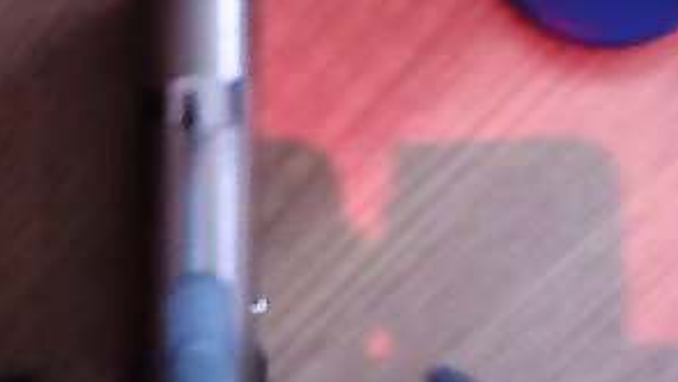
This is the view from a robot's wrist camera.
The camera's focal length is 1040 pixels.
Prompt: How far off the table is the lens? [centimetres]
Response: 13.6 centimetres

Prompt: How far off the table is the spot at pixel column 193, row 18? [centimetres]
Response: 1.5 centimetres

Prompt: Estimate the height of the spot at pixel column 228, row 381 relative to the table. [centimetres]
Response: 1.6 centimetres

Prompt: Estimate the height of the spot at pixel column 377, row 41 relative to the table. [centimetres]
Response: 0.0 centimetres

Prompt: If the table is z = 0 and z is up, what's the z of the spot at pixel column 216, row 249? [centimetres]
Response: 1.5 centimetres

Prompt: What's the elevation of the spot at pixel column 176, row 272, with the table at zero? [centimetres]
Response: 1.6 centimetres

